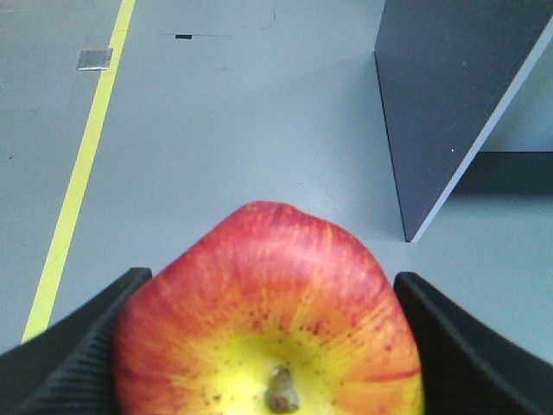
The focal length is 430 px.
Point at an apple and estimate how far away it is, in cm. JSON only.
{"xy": [275, 317], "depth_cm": 9.2}
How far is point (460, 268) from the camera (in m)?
1.148
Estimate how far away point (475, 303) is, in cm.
110.1
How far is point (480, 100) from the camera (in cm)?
76.5
